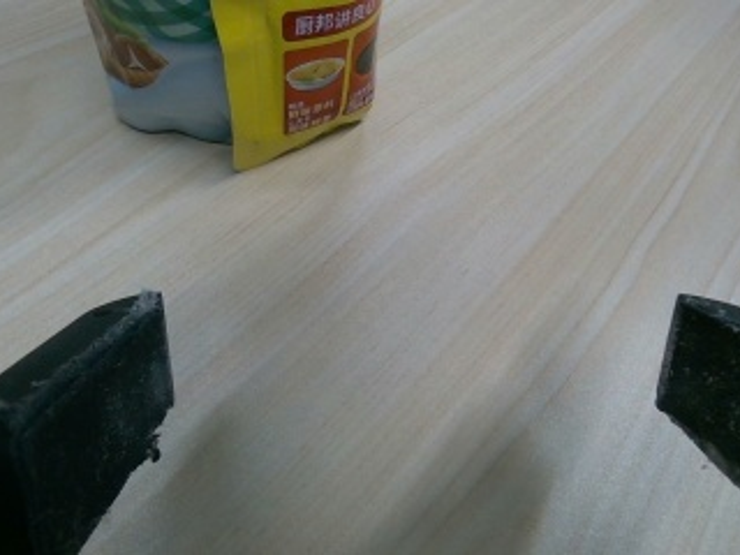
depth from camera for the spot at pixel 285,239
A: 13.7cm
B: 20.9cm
A: 13.7cm
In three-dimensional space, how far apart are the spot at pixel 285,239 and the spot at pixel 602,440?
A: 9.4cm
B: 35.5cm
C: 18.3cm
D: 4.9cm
A: 9.4cm
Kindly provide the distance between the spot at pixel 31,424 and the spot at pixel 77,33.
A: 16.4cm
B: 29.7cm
A: 16.4cm
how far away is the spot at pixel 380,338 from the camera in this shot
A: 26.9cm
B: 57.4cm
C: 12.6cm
C: 12.6cm
